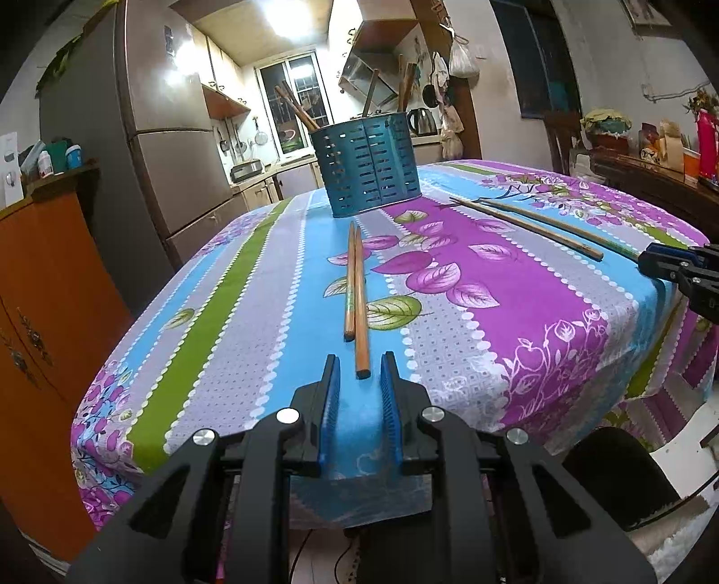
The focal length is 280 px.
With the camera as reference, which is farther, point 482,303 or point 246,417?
point 482,303

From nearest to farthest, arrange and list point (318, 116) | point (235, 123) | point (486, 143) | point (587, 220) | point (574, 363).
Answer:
point (574, 363) → point (587, 220) → point (486, 143) → point (235, 123) → point (318, 116)

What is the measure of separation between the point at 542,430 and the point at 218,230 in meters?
1.11

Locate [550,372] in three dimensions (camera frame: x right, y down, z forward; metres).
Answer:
(0.094, 0.037, 0.109)

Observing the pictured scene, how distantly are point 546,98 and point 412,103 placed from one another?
112.0cm

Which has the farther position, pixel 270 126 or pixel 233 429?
pixel 270 126

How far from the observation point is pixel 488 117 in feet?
3.91

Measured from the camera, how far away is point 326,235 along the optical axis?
1.140 ft

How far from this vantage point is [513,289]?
161 mm

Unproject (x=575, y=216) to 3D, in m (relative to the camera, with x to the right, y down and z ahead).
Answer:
(0.246, -0.093, 0.236)

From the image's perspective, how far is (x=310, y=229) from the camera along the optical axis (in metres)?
0.39

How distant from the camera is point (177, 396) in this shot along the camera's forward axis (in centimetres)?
14.7

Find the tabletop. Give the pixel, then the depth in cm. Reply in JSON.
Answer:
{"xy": [234, 315], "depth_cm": 22.5}

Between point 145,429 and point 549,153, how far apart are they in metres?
2.13

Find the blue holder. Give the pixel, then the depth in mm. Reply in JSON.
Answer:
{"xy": [369, 166], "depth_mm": 373}

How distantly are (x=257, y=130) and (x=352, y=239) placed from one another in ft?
11.35

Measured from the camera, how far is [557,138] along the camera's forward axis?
125.2cm

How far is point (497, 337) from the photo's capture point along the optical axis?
0.432ft

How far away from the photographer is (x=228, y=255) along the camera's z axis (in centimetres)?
40.3
